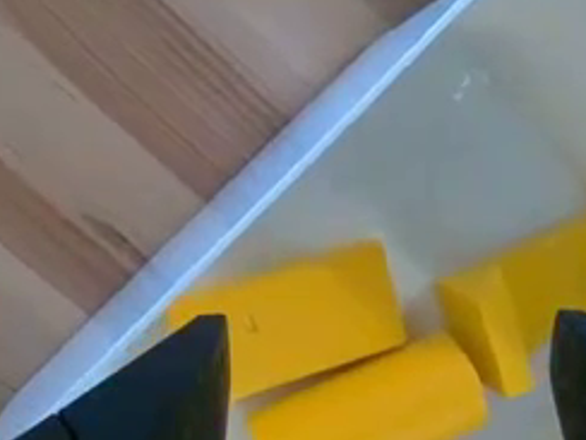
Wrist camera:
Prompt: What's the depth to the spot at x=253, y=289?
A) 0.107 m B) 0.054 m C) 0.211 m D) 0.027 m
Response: C)

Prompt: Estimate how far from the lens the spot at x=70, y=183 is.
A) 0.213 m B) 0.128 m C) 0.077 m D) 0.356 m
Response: A)

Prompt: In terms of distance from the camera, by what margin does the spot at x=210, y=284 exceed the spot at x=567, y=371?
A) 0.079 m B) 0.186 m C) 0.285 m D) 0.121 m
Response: D)

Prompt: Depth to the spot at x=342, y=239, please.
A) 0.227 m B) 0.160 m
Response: A)

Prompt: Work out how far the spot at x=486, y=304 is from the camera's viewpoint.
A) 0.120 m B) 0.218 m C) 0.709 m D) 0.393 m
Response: B)

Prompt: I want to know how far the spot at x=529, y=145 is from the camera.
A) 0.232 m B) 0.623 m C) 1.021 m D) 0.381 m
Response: A)

